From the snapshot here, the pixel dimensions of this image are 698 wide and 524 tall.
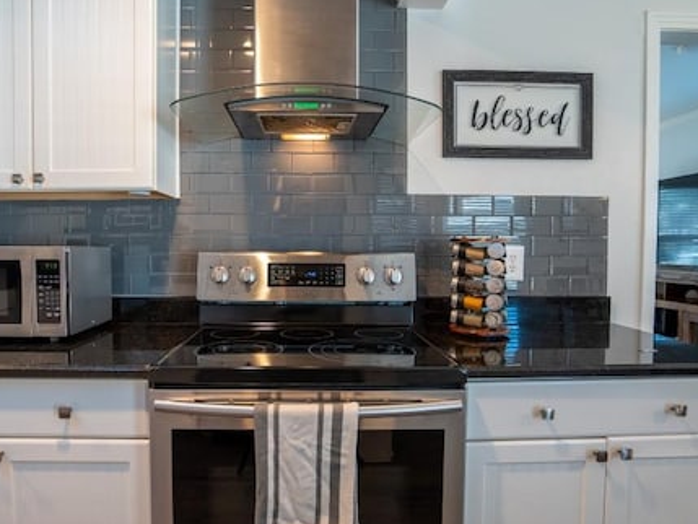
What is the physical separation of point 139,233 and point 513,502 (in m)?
1.52

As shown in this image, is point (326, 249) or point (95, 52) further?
point (326, 249)

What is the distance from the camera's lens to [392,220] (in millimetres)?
1977

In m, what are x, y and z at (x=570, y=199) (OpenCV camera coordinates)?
(0.85, -0.24, 2.05)

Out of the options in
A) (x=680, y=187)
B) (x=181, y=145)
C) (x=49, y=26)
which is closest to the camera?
(x=49, y=26)

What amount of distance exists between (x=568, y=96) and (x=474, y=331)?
101cm

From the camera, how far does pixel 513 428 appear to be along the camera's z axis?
137 cm

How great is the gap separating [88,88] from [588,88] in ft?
5.87

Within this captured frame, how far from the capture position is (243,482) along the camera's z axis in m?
1.25

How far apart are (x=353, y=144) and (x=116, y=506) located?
1415mm

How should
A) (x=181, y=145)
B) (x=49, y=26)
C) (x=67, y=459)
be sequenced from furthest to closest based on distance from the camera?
1. (x=181, y=145)
2. (x=49, y=26)
3. (x=67, y=459)

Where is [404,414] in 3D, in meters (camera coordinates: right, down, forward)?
(0.13, 0.37, 1.27)

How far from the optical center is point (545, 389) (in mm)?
1373

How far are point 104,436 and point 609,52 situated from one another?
2198 millimetres

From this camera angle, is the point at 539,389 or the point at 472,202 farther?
the point at 472,202

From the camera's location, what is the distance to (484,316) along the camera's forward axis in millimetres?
1696

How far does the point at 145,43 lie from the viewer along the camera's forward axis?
1551mm

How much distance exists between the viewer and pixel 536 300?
2.04 metres

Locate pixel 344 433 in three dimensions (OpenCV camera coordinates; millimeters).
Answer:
(-14, 411, 1224)

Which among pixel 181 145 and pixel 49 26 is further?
pixel 181 145

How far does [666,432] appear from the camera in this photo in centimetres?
143

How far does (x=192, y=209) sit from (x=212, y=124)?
335 mm

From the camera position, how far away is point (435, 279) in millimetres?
1989
